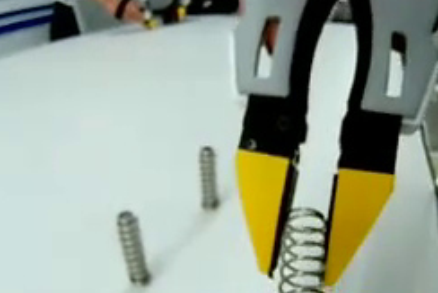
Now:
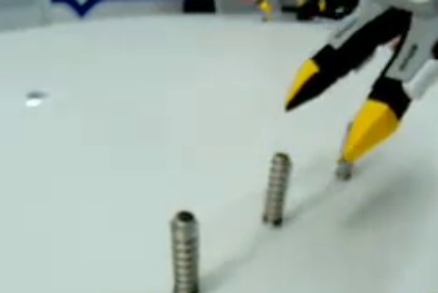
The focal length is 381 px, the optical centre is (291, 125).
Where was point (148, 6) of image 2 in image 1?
[17, 40]
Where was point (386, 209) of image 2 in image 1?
hidden
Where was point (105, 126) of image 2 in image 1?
out of view
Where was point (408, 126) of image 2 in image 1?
hidden
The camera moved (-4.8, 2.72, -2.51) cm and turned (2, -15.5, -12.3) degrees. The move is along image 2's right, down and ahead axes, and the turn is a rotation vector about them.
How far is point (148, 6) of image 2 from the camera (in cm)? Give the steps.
Same point in image 1: (17, 40)
Lens distortion: too large to triangulate
Depth ≈ 230.9 cm
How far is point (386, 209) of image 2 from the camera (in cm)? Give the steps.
Same point in image 1: hidden, so can't triangulate
Depth ≈ 32.8 cm
